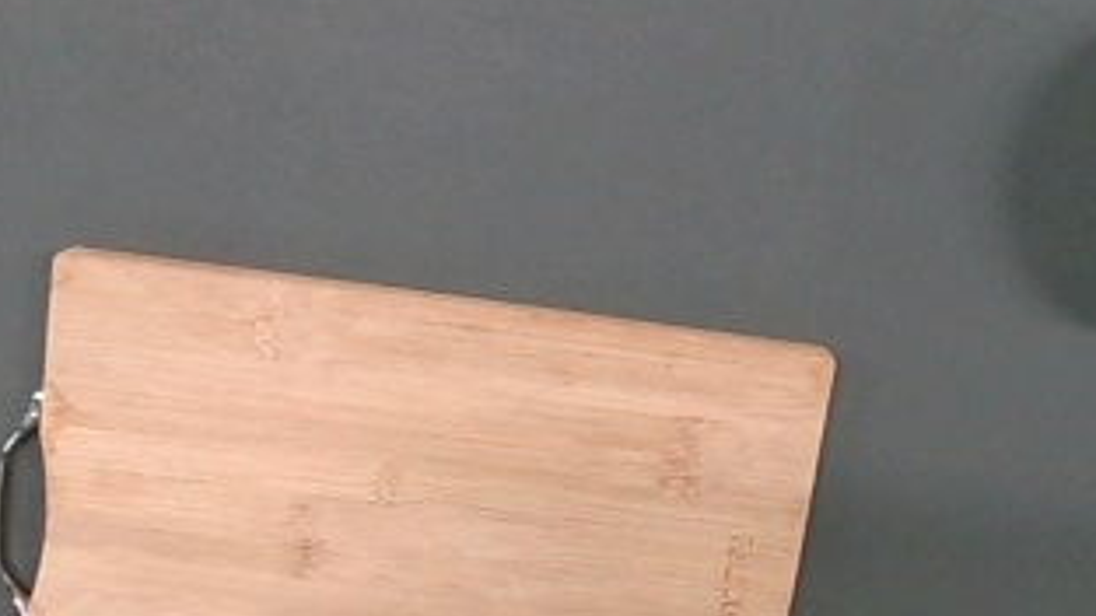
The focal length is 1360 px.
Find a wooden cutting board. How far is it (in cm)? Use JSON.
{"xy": [404, 554], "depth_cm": 58.6}
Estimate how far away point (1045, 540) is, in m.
0.596
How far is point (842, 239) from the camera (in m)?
0.572
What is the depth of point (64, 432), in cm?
57.7
